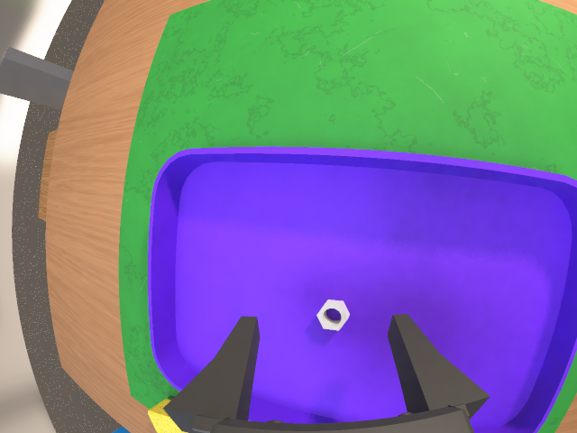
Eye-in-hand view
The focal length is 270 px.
(1) Which is the more faraway one, the spot at pixel (74,310) or the tray seen at (378,256)? Reply in plain English.
Solution: Between the spot at pixel (74,310) and the tray seen at (378,256), the one lying at greater depth is the spot at pixel (74,310).
(2) Which is the more faraway one, the nut seen at (327,320) or the spot at pixel (471,217)? Reply in plain English.
Solution: Between the nut seen at (327,320) and the spot at pixel (471,217), the one lying at greater depth is the nut seen at (327,320).
(3) Say the depth of the spot at pixel (364,263). Reply in plain English.
Solution: Seen from the camera, the spot at pixel (364,263) lies at a depth of 150mm.
(4) Please tell me the depth of the spot at pixel (411,236) as seen from the camera. Reply in plain English.
Solution: The spot at pixel (411,236) is at a depth of 141mm.
(5) What's the camera's distance to the spot at pixel (550,143)? Reply in plain English.
Solution: By my estimate, the spot at pixel (550,143) is 110mm from the camera.
(6) What distance separates the tray seen at (378,256) from the spot at pixel (550,143)? Reply in plain English.
Solution: The 3D distance between the tray seen at (378,256) and the spot at pixel (550,143) comes to 137mm.
(7) Measure how far the nut seen at (327,320) and the spot at pixel (74,310) are from each other. Reply in plain English.
Solution: A string stretched from the nut seen at (327,320) to the spot at pixel (74,310) would measure 353mm.
(8) Quick one: depth of the spot at pixel (375,314)? Reply in plain English.
Solution: In this image, the depth of the spot at pixel (375,314) is roughly 147mm.
